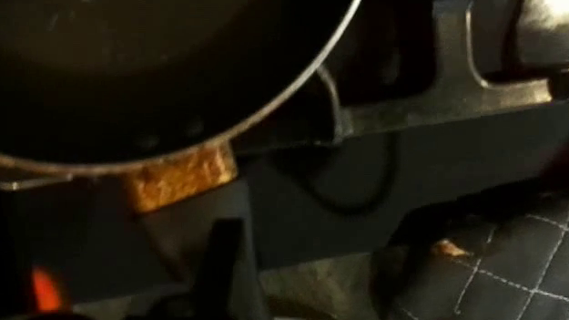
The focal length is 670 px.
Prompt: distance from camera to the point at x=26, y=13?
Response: 25.6 centimeters.

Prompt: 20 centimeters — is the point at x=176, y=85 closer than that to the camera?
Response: No.

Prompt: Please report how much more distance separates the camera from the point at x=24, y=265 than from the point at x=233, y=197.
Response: 9.0 centimeters.

